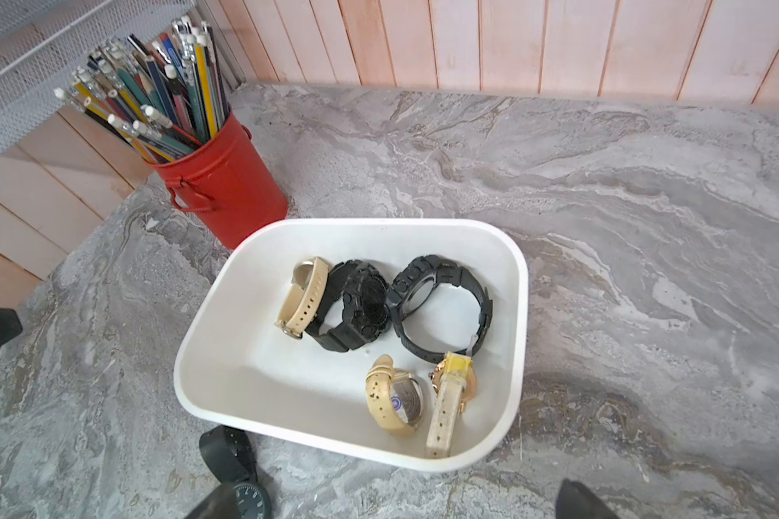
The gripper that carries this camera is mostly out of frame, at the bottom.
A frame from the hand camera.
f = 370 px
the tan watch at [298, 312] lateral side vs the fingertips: left
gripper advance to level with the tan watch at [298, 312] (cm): 20.1
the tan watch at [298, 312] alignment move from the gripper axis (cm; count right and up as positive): [-8.8, -5.8]
